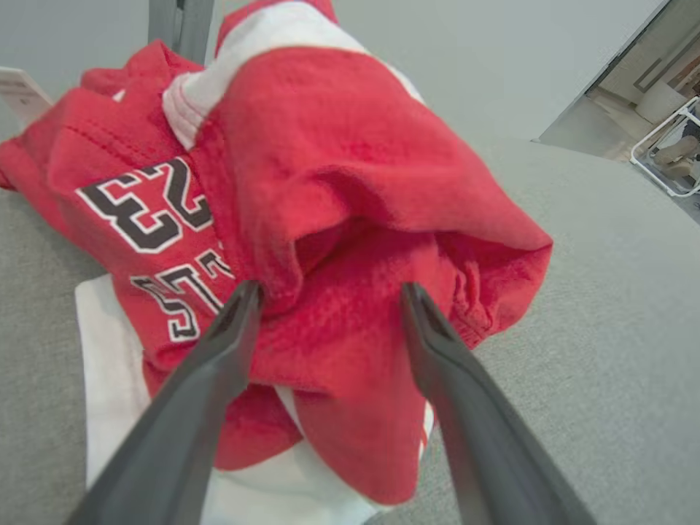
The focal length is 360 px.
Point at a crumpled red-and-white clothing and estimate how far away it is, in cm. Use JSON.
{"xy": [345, 145], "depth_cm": 9.5}
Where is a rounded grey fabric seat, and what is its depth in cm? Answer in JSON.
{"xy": [617, 328], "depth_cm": 27.7}
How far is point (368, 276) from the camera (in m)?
0.104
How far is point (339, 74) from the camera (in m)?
0.103
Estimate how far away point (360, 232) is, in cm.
10.8
